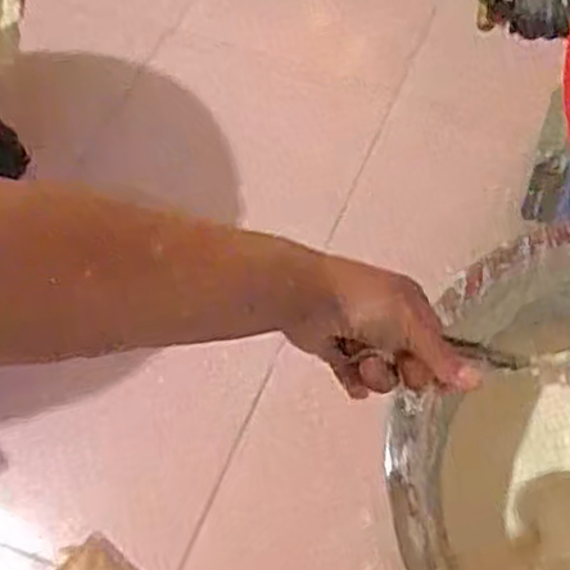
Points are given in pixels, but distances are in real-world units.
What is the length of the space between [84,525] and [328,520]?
0.356 m

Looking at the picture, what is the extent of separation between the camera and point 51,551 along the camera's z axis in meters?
1.376

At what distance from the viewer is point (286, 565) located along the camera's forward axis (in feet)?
4.446

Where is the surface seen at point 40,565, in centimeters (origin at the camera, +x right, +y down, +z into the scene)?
(-33.4, 39.0, 136.3)

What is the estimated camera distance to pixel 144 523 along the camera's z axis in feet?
4.587

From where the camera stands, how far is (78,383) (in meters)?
1.490

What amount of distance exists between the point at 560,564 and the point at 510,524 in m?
0.050

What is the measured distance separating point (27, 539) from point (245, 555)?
31.1 cm

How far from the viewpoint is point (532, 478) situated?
748 millimetres

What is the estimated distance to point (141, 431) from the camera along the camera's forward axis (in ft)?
4.824

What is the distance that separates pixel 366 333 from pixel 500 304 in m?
0.233

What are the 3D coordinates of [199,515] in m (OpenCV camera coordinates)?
(-0.118, 0.341, 1.400)

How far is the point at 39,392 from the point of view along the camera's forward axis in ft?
4.862

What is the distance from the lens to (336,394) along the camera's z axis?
1448 millimetres

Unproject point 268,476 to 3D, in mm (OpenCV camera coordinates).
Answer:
(-17, 296, 1434)

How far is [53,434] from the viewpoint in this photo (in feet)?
4.796
